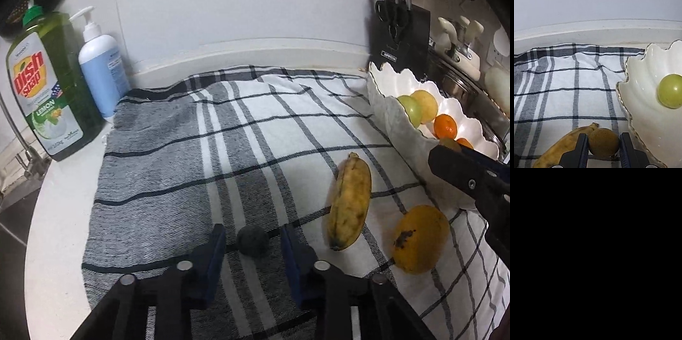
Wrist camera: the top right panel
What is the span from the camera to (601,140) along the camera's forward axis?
109 mm

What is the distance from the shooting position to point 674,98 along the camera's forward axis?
0.21m

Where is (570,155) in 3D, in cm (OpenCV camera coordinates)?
(-1.6, 4.0, 8.7)

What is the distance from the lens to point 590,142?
0.362 ft

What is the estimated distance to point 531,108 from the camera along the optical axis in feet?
0.83

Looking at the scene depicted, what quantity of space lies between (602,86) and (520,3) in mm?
283

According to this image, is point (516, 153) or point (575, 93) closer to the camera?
point (516, 153)

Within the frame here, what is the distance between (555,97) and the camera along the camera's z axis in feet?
0.90

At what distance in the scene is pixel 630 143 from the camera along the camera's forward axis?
0.10m

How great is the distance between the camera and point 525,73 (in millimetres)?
322

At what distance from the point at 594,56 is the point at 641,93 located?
6.50 inches

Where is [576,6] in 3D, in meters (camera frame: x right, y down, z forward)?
(-0.052, -0.185, 0.364)

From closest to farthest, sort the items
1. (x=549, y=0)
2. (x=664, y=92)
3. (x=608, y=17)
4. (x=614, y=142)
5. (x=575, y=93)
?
(x=614, y=142) < (x=664, y=92) < (x=575, y=93) < (x=549, y=0) < (x=608, y=17)

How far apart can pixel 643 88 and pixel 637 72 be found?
25mm

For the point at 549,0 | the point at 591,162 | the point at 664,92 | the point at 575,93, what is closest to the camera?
the point at 591,162

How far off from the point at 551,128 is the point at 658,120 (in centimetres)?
15.1

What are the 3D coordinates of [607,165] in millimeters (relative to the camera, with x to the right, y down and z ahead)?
(11, 95, 178)

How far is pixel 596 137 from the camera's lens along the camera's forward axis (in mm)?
110

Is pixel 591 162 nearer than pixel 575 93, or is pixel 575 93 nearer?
pixel 591 162

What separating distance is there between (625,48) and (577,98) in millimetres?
180

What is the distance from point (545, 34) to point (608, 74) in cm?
19.6

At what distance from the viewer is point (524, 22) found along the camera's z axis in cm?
36.8

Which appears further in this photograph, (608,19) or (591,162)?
(608,19)
